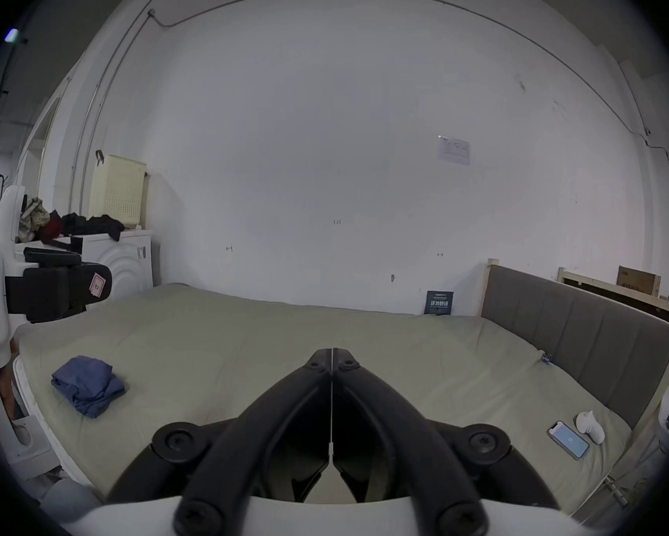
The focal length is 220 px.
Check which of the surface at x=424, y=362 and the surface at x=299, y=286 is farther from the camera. The surface at x=299, y=286.
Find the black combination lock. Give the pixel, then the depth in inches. Black combination lock not visible.
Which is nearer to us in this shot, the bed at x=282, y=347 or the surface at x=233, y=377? The surface at x=233, y=377.
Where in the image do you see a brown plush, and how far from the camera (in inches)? Not in view.
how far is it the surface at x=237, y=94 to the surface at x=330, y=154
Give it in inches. 32.2 inches.
